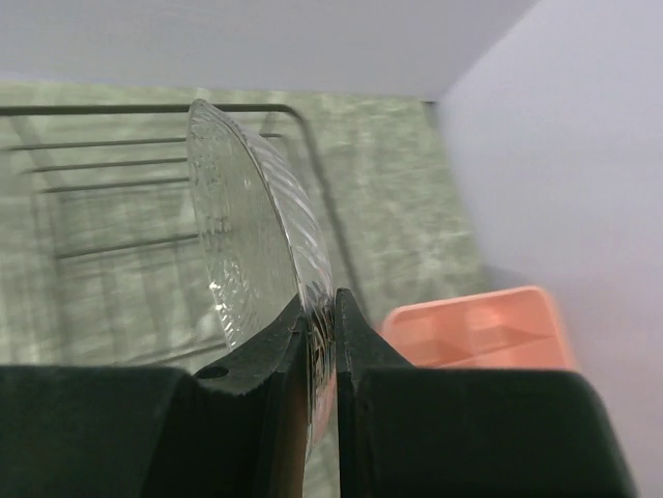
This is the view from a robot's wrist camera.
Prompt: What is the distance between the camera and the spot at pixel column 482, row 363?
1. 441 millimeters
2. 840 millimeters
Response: 1

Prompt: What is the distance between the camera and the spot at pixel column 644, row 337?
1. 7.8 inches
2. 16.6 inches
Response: 2

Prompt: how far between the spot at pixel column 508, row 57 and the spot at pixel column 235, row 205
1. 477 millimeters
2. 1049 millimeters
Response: 1

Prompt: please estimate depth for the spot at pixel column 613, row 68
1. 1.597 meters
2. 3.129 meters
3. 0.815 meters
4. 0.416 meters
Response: 4

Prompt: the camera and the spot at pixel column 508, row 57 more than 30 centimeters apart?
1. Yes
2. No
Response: 1

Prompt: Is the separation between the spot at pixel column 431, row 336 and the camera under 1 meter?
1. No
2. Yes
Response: 2

